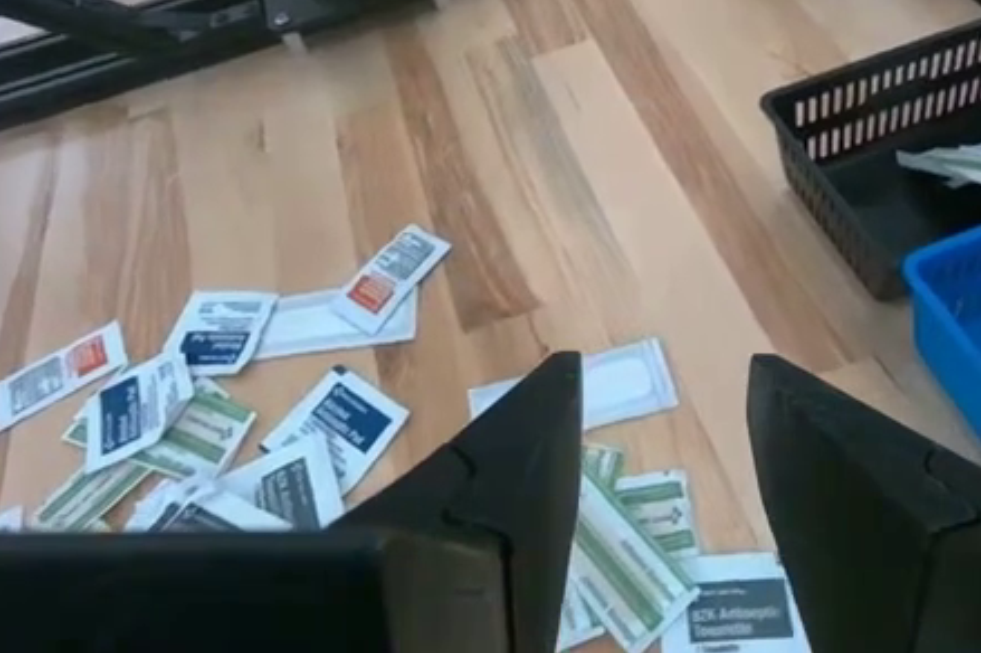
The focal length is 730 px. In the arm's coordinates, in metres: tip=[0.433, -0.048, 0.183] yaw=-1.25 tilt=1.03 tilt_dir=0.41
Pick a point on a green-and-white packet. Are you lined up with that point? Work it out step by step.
Green-and-white packet: pixel (633, 582)
Spot straight below the gripper: (698, 635)
Offset right in the picture ≈ -0.022 m
Offset up in the picture ≈ 0.018 m
Picture right, in the arm's axes = (cos(yaw), sin(yaw)) = (cos(-1.25), sin(-1.25)) = (0.315, -0.949)
Picture up, in the arm's axes = (-sin(yaw), cos(yaw)) = (0.949, 0.315)
Move = offset right × picture right + offset up × picture up = -0.022 × (0.315, -0.949) + 0.018 × (0.949, 0.315) = (0.010, 0.027) m
Goal = tip + move = (0.433, -0.048) + (0.010, 0.027) = (0.443, -0.021) m
Distance to move = √(0.010² + 0.027²) = 0.029 m
Lined up (within 0.02 m)? 0.029 ≥ 0.02, so no
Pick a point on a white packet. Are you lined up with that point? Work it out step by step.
White packet: pixel (389, 276)
Spot straight below the gripper: (698, 635)
Offset right in the picture ≈ -0.145 m
Offset up in the picture ≈ 0.168 m
Picture right, in the arm's axes = (cos(yaw), sin(yaw)) = (cos(-1.25), sin(-1.25)) = (0.315, -0.949)
Picture up, in the arm's axes = (-sin(yaw), cos(yaw)) = (0.949, 0.315)
Move = offset right × picture right + offset up × picture up = -0.145 × (0.315, -0.949) + 0.168 × (0.949, 0.315) = (0.114, 0.191) m
Goal = tip + move = (0.433, -0.048) + (0.114, 0.191) = (0.547, 0.143) m
Distance to move = √(0.114² + 0.191²) = 0.222 m
Lined up (within 0.02 m)? 0.222 ≥ 0.02, so no
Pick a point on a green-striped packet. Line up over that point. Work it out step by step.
Green-striped packet: pixel (197, 448)
Spot straight below the gripper: (698, 635)
Offset right in the picture ≈ -0.219 m
Offset up in the picture ≈ 0.078 m
Picture right, in the arm's axes = (cos(yaw), sin(yaw)) = (cos(-1.25), sin(-1.25)) = (0.315, -0.949)
Picture up, in the arm's axes = (-sin(yaw), cos(yaw)) = (0.949, 0.315)
Move = offset right × picture right + offset up × picture up = -0.219 × (0.315, -0.949) + 0.078 × (0.949, 0.315) = (0.005, 0.232) m
Goal = tip + move = (0.433, -0.048) + (0.005, 0.232) = (0.438, 0.184) m
Distance to move = √(0.005² + 0.232²) = 0.232 m
Already lined up (within 0.02 m)? 0.232 ≥ 0.02, so no
